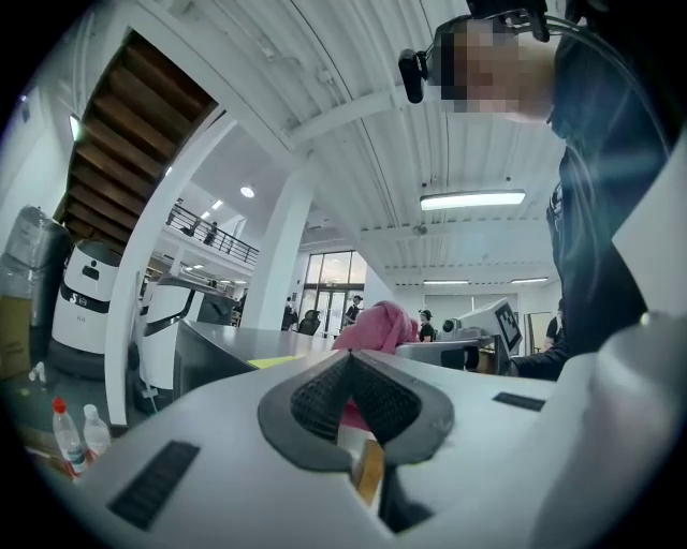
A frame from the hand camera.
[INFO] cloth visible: Yes
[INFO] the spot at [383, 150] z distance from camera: 144 centimetres
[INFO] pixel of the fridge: Not in the image
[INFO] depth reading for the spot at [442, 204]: 154 centimetres
